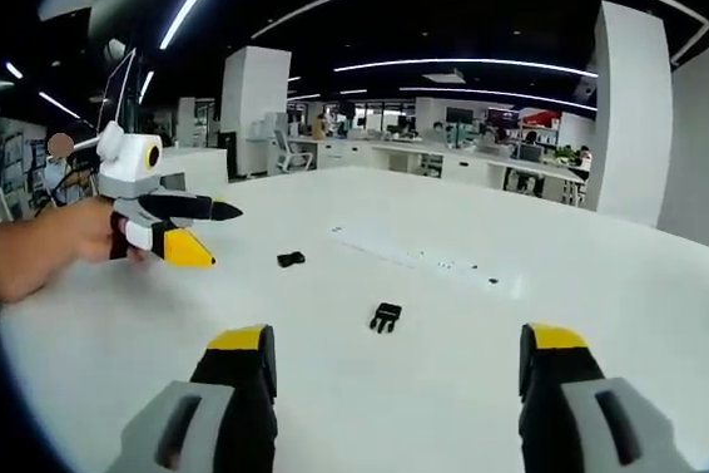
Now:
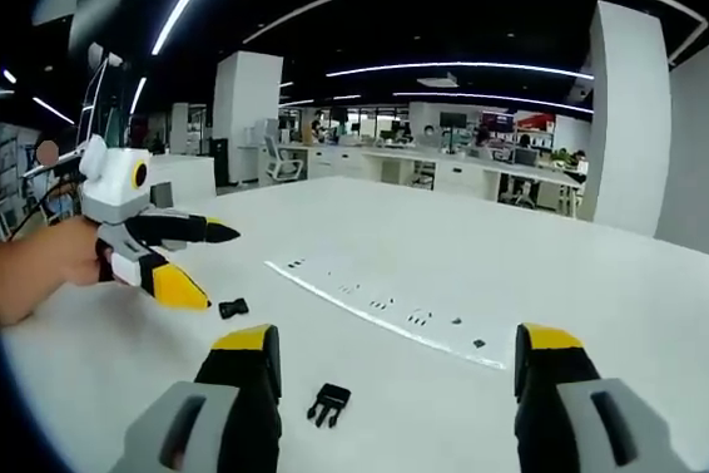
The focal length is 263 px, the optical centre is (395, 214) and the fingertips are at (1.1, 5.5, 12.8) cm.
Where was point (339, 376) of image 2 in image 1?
[389, 300]
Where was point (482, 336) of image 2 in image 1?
[495, 276]
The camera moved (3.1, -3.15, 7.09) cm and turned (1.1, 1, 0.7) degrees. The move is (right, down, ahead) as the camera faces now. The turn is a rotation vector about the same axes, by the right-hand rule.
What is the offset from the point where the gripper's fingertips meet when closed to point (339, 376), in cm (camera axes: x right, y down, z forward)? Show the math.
In image 1: (389, 300)
Lens distortion: too large to triangulate
Depth: about 15.6 cm
Right of the camera: about -3.9 cm
Down from the camera: about 11.4 cm
Offset = (right, down, depth) - fingertips = (-3.9, 11.4, 15.6) - (1.1, 5.5, 12.8) = (-5.0, 5.9, 2.8) cm
Between the fingers? no
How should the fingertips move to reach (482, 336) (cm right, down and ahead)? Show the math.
In image 1: (495, 276)
Lens distortion: too large to triangulate
Depth: about 20.3 cm
Right of the camera: about 7.6 cm
Down from the camera: about 10.7 cm
Offset = (right, down, depth) - fingertips = (7.6, 10.7, 20.3) - (1.1, 5.5, 12.8) = (6.5, 5.2, 7.5) cm
Between the fingers? no
